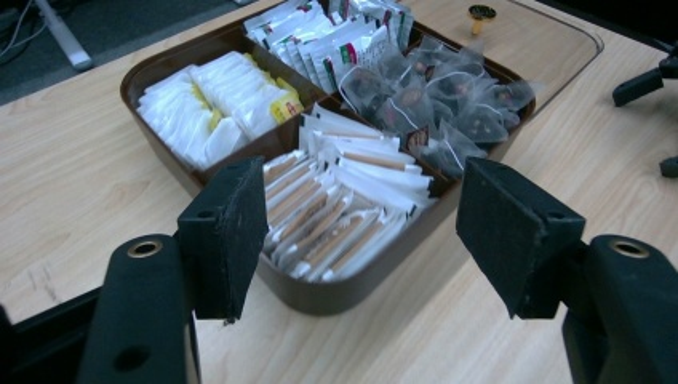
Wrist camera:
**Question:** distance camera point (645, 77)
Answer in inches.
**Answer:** 13.2 in

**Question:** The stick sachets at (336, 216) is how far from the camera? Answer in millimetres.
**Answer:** 217 mm

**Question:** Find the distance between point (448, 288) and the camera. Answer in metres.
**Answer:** 0.245 m

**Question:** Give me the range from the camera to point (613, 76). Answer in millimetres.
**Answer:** 393 mm

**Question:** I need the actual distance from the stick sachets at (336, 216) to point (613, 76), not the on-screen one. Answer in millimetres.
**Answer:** 389 mm

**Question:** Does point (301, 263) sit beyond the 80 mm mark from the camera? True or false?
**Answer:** true

